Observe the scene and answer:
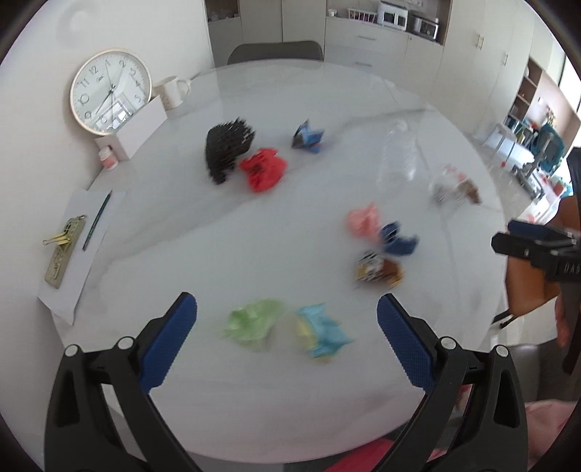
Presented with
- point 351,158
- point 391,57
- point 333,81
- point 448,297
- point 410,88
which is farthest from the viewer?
point 410,88

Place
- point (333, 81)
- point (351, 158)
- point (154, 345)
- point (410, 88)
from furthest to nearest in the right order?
point (410, 88), point (333, 81), point (351, 158), point (154, 345)

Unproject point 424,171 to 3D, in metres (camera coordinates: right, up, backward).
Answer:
(0.280, 0.135, -0.381)

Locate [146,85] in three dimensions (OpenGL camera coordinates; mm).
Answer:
(-394, 428, -426)

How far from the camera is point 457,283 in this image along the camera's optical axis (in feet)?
0.853

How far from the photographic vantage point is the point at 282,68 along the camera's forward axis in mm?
712

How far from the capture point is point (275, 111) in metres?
0.493

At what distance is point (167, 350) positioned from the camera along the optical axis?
0.076 meters

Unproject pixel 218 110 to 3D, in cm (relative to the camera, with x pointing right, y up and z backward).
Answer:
(-18.3, 34.0, -51.3)

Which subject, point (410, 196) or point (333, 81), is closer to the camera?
point (410, 196)

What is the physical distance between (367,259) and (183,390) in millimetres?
281

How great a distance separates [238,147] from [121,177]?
1.008 ft

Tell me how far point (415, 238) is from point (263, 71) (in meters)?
0.814

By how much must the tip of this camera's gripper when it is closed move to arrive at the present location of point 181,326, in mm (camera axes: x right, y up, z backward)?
(-50, -8, 38)

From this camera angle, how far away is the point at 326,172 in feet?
1.223

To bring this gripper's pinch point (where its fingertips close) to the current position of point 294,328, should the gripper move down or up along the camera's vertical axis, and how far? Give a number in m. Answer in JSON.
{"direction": "down", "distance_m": 0.070}

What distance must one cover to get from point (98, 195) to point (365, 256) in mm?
553

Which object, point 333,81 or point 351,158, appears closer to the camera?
point 351,158

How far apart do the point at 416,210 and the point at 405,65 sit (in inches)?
86.86

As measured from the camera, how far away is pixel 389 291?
0.262 m

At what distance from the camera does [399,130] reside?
458 mm

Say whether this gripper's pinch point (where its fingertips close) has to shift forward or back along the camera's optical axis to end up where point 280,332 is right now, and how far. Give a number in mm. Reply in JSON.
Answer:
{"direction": "forward", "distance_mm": 112}

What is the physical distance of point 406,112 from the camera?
1.701 ft

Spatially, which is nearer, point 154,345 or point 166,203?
point 154,345

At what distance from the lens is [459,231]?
30.6cm

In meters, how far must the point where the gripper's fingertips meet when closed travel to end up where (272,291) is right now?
0.142

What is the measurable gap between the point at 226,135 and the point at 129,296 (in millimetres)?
296
